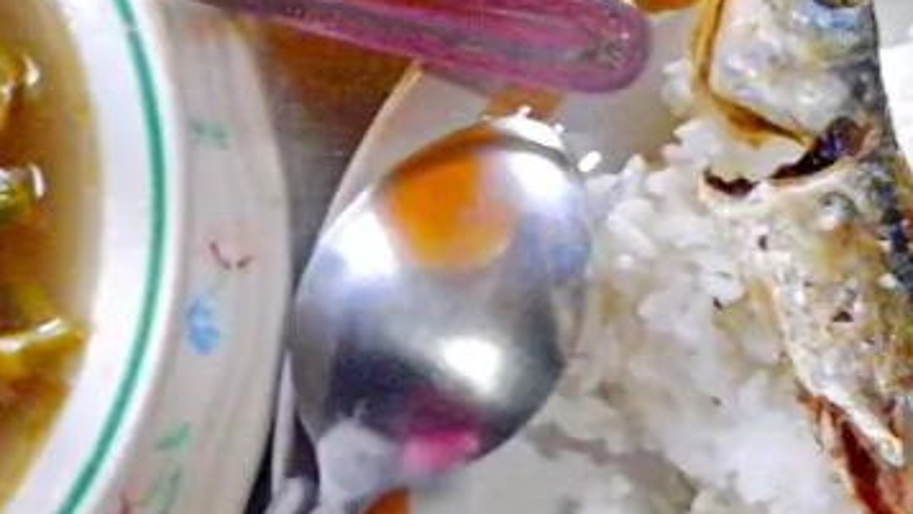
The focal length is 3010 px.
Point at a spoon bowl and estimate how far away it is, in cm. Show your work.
Position in the image: (441, 310)
Opposite edges: (328, 494), (548, 126)
Span in pixels = √((548 − 328)² + (494 − 126)²) = 429 px
Real span ≈ 6.6 cm
Depth = focal length × real span / span in pixels = 3010 × 6.6 / 429 = 46.3 cm
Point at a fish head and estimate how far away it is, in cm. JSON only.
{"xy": [791, 6], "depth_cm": 43.0}
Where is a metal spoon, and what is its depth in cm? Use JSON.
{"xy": [415, 8], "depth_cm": 45.8}
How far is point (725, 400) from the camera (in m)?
0.467
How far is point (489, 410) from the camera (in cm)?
46.2
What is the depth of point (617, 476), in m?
0.474
